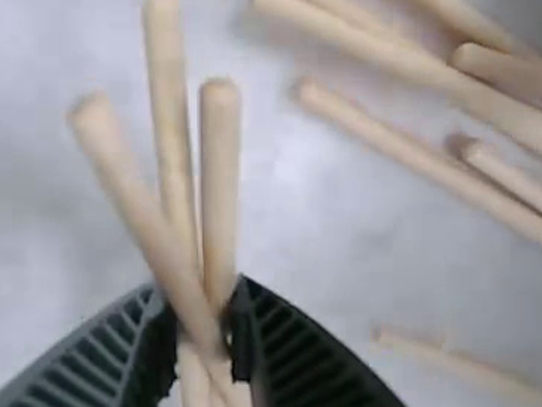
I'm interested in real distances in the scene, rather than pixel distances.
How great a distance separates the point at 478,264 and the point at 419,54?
2.40 inches

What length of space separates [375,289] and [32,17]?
0.335 ft

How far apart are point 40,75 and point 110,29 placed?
0.052ft

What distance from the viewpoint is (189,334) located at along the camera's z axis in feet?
0.435

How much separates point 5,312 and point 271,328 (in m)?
0.072

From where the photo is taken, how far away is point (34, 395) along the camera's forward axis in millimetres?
96

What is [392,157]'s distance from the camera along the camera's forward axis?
0.473 feet

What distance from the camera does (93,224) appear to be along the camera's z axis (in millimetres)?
144

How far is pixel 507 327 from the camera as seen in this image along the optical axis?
0.601 ft

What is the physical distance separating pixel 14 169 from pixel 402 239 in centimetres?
8.8

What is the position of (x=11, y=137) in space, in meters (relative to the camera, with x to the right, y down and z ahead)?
(-0.050, -0.013, 0.128)

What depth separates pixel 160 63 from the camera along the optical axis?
115mm

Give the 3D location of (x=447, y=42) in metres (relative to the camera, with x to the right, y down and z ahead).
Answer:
(0.034, -0.031, 0.132)

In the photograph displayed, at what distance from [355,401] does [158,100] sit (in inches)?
2.27

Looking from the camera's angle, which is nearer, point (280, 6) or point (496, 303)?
point (280, 6)

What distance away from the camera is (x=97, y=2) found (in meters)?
0.114

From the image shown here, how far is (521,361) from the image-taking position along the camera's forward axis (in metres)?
0.193

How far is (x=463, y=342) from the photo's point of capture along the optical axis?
0.607 ft

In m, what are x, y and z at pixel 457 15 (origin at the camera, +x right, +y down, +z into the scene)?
(0.034, -0.034, 0.126)

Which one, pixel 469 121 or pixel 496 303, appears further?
pixel 496 303

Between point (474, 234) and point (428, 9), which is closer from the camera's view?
point (428, 9)
